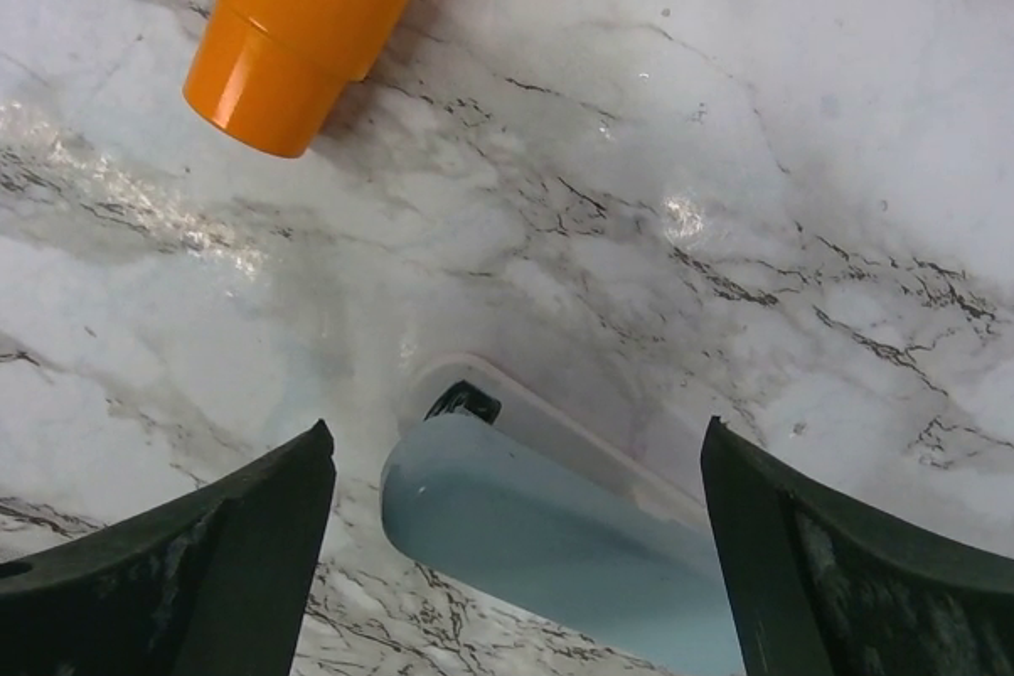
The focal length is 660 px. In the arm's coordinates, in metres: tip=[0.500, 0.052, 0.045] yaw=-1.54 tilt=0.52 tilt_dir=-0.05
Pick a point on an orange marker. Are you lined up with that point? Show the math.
Orange marker: pixel (305, 17)
Spot straight below the gripper: (516, 441)
Gap right in the picture: about -0.034 m
Gap up in the picture: about 0.086 m
Picture right, in the arm's axes = (cos(yaw), sin(yaw)) = (cos(-1.54), sin(-1.54)) = (0.031, -1.000)
Picture up, in the arm's axes = (-sin(yaw), cos(yaw)) = (1.000, 0.031)
Move = gap right * picture right + gap up * picture up = -0.034 * (0.031, -1.000) + 0.086 * (1.000, 0.031) = (0.085, 0.037) m
Target = tip + move = (0.500, 0.052) + (0.085, 0.037) = (0.585, 0.089) m
Distance to move = sqrt(0.085^2 + 0.037^2) = 0.093 m
Lined up (within 0.02 m)? 0.093 >= 0.02, so no
